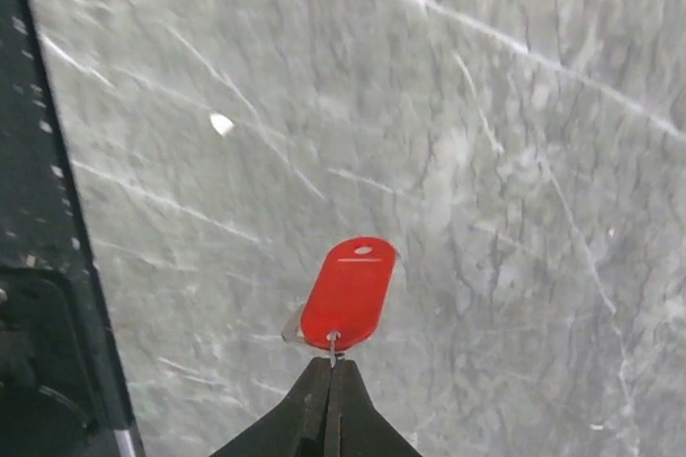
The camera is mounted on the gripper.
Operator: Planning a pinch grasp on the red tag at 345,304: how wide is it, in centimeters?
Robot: 2.1
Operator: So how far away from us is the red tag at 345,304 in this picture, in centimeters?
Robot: 16.5
